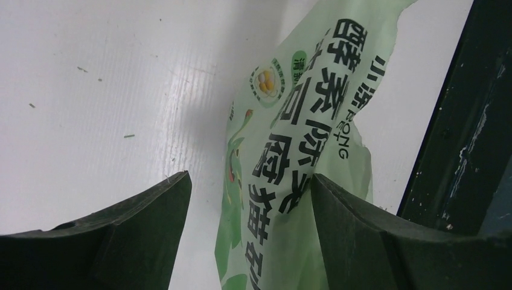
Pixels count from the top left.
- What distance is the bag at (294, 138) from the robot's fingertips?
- About 3.6 cm.
